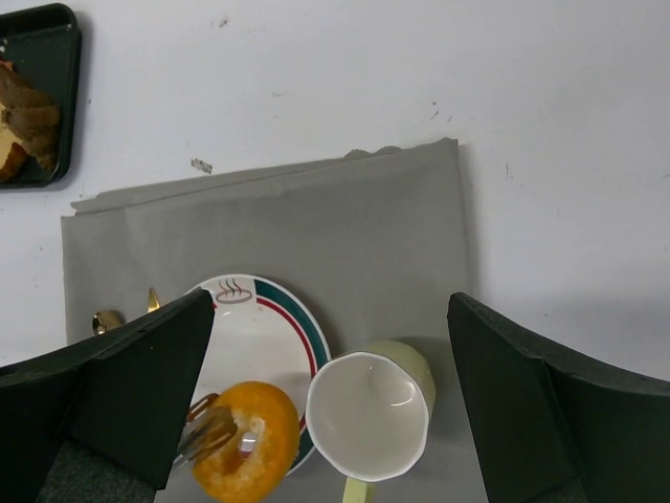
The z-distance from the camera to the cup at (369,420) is 296 mm.
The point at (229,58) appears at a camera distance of 462 mm.
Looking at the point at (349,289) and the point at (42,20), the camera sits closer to the point at (349,289).
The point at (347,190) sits 386 mm from the camera.
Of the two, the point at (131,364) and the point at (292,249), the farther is the point at (292,249).
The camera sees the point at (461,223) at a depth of 353 mm.
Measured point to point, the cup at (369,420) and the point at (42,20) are 641 mm apart.
